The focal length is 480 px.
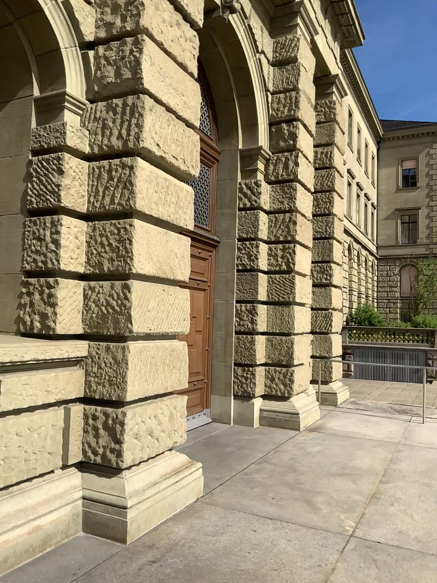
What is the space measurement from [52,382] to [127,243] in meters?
1.23

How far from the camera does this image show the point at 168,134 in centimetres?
428

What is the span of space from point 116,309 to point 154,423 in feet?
3.53

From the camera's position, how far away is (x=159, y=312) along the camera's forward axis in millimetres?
4172

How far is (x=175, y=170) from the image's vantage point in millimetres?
4367

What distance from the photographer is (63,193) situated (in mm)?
4008

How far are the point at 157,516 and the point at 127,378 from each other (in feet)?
3.81

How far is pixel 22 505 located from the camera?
10.6 ft

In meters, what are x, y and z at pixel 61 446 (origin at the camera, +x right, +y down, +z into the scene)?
(-1.21, 1.24, 3.73)

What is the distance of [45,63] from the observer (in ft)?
13.4

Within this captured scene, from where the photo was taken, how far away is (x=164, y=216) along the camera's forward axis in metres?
4.26

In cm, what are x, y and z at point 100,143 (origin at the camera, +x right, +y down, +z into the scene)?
(-100, -121, 411)

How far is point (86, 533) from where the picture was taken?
3736 mm

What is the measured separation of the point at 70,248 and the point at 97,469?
1.80 meters

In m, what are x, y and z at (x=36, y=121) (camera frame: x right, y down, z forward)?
(-1.56, -1.41, 4.14)

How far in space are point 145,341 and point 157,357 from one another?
0.66 ft

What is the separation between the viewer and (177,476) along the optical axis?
417 centimetres

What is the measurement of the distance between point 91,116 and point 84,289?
149 centimetres
